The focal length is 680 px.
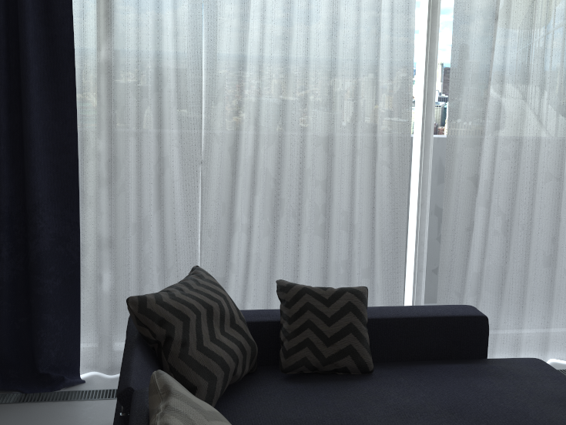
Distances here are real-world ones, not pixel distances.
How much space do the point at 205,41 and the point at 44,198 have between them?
110cm

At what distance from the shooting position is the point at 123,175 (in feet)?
11.2

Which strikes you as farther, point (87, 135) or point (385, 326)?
point (87, 135)

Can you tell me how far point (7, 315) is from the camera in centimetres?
337

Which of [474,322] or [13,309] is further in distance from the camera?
[13,309]

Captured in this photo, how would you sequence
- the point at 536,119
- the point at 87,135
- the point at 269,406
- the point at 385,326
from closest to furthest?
1. the point at 269,406
2. the point at 385,326
3. the point at 87,135
4. the point at 536,119

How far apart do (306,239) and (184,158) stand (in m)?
0.78

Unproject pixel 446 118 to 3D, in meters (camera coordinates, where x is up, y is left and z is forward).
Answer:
(0.53, -0.92, 3.81)

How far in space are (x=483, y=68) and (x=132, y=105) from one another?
182 centimetres

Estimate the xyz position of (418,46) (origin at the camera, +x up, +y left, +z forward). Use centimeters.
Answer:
(90, -73, 365)

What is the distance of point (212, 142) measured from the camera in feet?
11.3

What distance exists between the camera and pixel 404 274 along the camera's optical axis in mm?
3863

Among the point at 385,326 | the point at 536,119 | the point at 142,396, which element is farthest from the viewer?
the point at 536,119

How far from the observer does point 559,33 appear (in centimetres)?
362

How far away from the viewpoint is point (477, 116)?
3.58 m

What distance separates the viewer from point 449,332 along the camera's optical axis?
123 inches

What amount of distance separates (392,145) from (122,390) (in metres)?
2.07

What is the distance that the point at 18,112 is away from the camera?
10.7 ft

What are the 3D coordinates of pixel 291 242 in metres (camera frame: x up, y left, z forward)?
(-0.16, -0.04, 3.62)

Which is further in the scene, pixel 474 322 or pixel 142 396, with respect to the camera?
pixel 474 322

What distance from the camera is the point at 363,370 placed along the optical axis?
2.86 meters

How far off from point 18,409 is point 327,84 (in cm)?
215

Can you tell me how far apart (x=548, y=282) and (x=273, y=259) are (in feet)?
5.11
